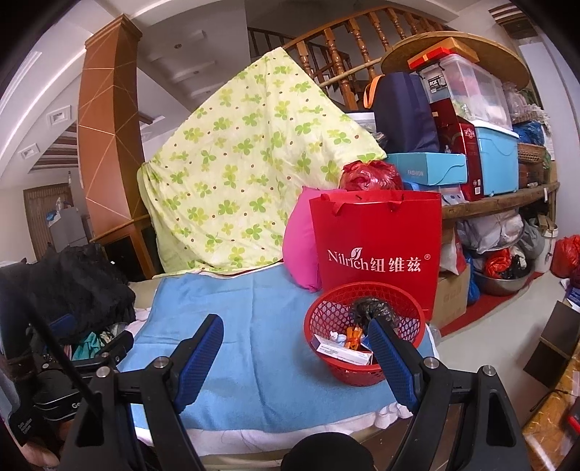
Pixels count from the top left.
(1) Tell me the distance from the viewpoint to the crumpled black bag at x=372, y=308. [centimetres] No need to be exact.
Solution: 44
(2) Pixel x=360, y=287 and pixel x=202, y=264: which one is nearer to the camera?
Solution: pixel x=360, y=287
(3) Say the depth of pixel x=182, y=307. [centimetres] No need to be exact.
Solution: 90
